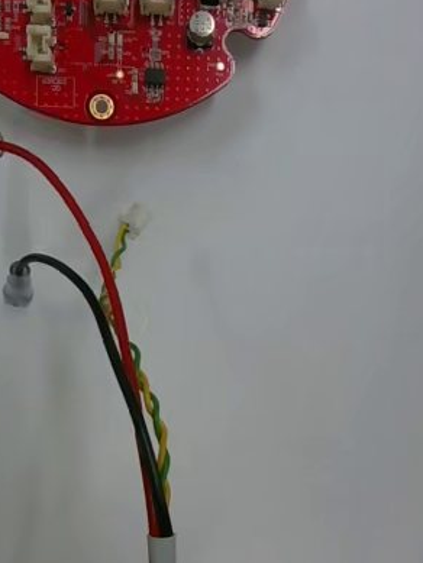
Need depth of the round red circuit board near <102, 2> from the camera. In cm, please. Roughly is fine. 14 cm
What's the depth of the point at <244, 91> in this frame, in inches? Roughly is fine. 6 in
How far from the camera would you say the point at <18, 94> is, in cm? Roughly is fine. 14 cm
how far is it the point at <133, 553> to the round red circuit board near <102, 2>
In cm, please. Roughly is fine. 17 cm
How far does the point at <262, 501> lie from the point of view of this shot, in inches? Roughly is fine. 7 in
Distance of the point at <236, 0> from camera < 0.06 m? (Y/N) N
